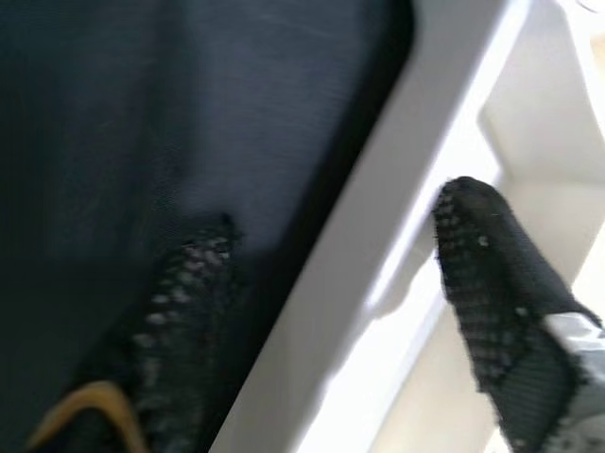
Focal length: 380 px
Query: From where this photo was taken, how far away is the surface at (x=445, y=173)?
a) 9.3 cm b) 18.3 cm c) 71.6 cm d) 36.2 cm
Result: a
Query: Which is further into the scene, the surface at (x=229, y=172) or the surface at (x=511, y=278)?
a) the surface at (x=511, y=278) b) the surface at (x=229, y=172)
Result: b
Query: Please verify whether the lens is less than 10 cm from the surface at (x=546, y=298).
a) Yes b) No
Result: a
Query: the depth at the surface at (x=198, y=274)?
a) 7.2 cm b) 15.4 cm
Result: a
